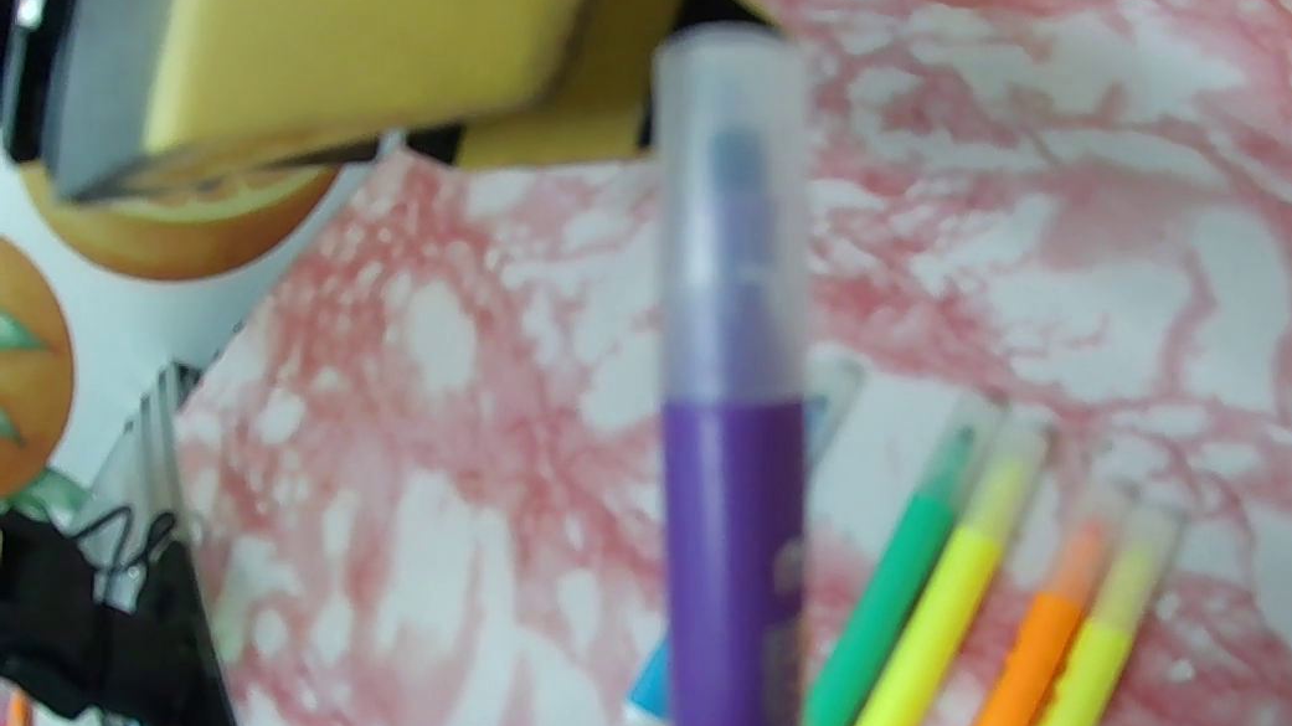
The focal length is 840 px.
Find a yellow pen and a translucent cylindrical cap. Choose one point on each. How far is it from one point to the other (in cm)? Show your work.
Yellow pen: pixel (896, 708), depth: about 21.6 cm
Translucent cylindrical cap: pixel (730, 85), depth: about 7.2 cm
Offset across the image: about 11.5 cm
Depth offset = 21.6 - 7.2 = 14.4 cm
Straight-line distance = sqrt(offset across the image^2 + depth offset^2) = sqrt(11.5^2 + 14.4^2) = 18.4 cm
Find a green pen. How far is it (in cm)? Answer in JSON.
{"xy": [840, 690], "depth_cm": 22.4}
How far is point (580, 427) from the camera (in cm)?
32.4
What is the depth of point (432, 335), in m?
0.394
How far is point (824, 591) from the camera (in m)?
0.253
